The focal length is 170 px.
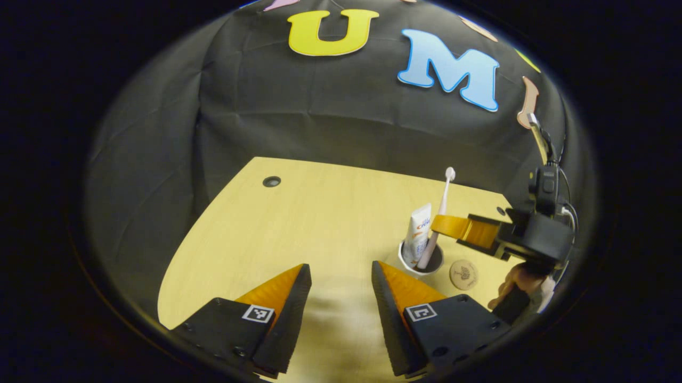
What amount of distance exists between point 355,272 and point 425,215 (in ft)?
0.624

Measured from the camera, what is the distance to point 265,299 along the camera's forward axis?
8.1 cm

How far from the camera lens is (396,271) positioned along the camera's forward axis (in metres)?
0.124

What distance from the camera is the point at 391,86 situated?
0.455 metres

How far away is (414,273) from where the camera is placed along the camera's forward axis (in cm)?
20.9

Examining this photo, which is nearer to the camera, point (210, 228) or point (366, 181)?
point (210, 228)

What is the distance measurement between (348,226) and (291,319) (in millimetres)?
343

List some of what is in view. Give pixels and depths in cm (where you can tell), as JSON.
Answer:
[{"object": "wooden desktop", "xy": [298, 223], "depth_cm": 40.1}, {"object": "cup", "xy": [421, 261], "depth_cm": 23.0}, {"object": "toothbrush", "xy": [442, 208]}, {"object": "round coaster", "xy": [463, 275], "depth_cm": 28.6}, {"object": "toothpaste", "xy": [418, 232], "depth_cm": 22.0}]

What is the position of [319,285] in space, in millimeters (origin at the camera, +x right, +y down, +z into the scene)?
(-40, 193, 276)

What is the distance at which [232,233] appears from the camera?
34.1 cm

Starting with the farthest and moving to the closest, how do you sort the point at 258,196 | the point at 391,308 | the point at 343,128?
the point at 343,128 → the point at 258,196 → the point at 391,308

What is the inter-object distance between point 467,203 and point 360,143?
50.6 centimetres

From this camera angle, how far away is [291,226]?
390 mm

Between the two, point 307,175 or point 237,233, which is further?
point 307,175

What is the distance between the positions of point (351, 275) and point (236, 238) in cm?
27.3

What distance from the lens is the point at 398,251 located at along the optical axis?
9.65 inches

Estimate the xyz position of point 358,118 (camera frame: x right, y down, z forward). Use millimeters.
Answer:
(67, -318, 565)

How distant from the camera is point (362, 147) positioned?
0.643 metres
